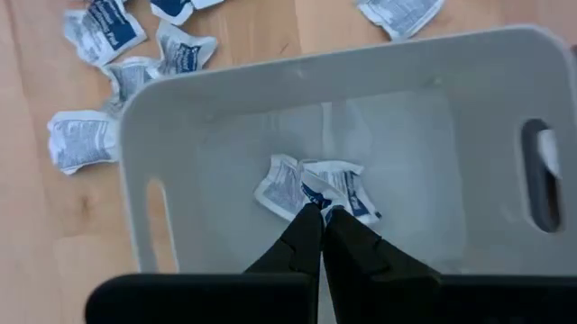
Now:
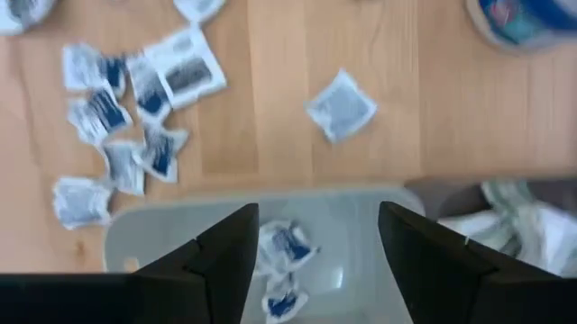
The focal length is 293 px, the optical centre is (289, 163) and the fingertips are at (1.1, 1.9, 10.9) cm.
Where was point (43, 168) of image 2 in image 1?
[34, 104]
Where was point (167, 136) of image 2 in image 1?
[189, 45]
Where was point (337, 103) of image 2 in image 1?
out of view
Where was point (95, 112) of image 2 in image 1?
[96, 24]
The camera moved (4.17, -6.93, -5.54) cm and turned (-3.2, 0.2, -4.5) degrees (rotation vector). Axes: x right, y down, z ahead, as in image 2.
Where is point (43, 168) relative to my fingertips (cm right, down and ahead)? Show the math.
Match in image 1: (34, 104)
Lens distortion: small
Corrected for the turn = (34, 104) rotated by (3.2, -0.2, 4.5) degrees = (35, 66)
Parallax in y = 66 - 168 = -102 px
Pixels from centre = 66 - 163 = -97 px
Depth = (focal length · move down - pixels from centre · move ahead) / parallax = (293 · (-6.93) - (-97) · (-5.54)) / (-102) = (-2030.49 - 537.38) / (-102) = -2567.87 / (-102) = 25.2 cm
Right of the camera ≈ -21.4 cm
Down from the camera ≈ 0.5 cm
From the fingertips = (right, down, depth) - fingertips = (-21.4, 0.5, 25.2) - (1.1, 1.9, 10.9) = (-22.5, -1.4, 14.3) cm
If I closed now, would that point be between the fingertips? no
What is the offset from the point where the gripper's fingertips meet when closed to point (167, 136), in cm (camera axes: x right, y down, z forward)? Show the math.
Match in image 1: (189, 45)
Lens distortion: small
Corrected for the turn = (189, 45) rotated by (3.2, -0.2, 4.5) degrees = (196, 18)
Parallax in y = 18 - 136 = -118 px
Pixels from centre = 18 - 163 = -145 px
Depth = (focal length · move down - pixels from centre · move ahead) / parallax = (293 · (-6.93) - (-145) · (-5.54)) / (-118) = (-2030.49 - 803.3) / (-118) = -2833.79 / (-118) = 24.0 cm
Right of the camera = (x - centre x) · depth / focal length = (167 - 289) · 24.0 / 293 = -10.0 cm
Down from the camera = (y - centre y) · depth / focal length = (136 - 163) · 24.0 / 293 = -2.2 cm
From the fingertips = (right, down, depth) - fingertips = (-10.0, -2.2, 24.0) - (1.1, 1.9, 10.9) = (-11.1, -4.1, 13.1) cm
If I closed now, would that point be between the fingertips? no
